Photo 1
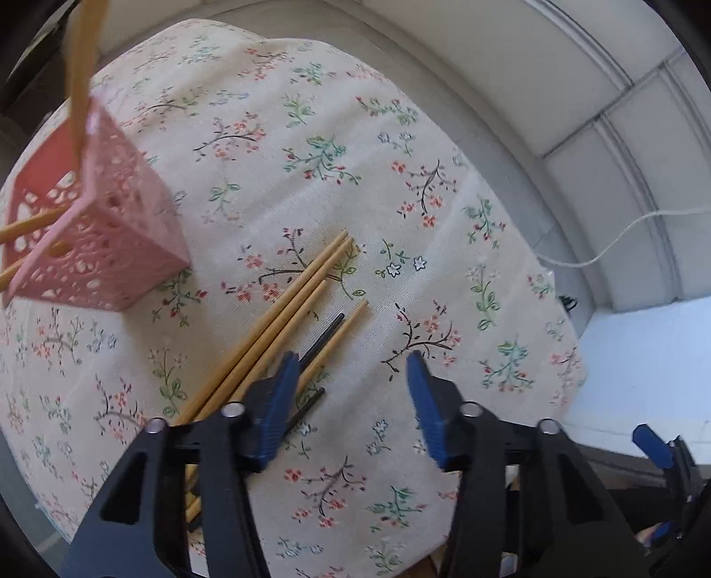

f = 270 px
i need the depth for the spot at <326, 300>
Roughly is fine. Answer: 6 in.
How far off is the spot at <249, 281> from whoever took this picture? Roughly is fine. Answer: Somewhere near 6 in.
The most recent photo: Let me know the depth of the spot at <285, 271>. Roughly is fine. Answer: It's 6 in away.
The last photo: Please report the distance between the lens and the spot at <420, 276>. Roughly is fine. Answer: About 7 in from the camera.
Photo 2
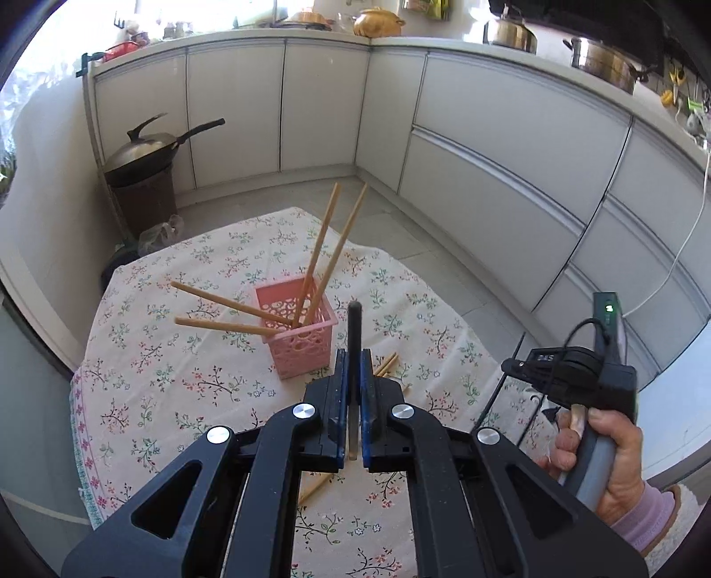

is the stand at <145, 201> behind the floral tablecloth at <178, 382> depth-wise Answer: yes
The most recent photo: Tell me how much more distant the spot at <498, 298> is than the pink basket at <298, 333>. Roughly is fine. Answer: Close to 24 in.
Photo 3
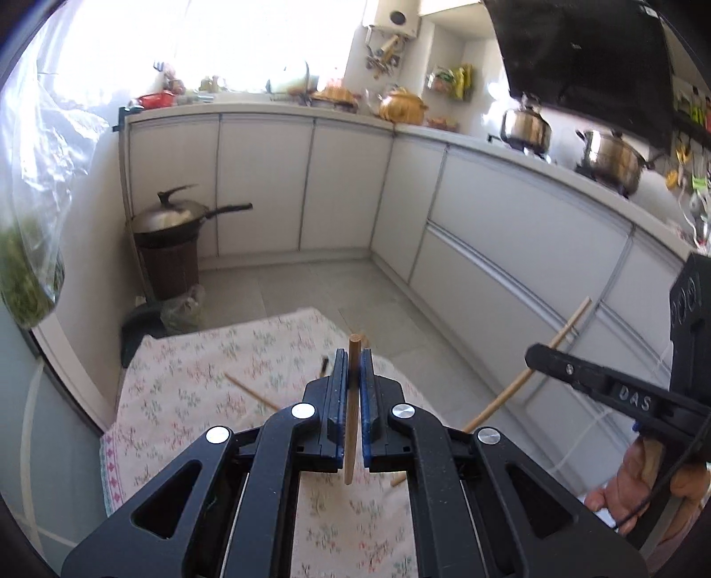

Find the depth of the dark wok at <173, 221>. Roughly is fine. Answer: 29 in from the camera.
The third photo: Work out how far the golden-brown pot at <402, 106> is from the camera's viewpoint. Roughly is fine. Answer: Around 41 in.
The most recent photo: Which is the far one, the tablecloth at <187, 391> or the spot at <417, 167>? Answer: The spot at <417, 167> is further away.
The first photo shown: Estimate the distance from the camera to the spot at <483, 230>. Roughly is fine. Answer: The spot at <483, 230> sits about 7 in away.
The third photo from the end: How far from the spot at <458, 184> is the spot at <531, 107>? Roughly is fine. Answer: roughly 19 in
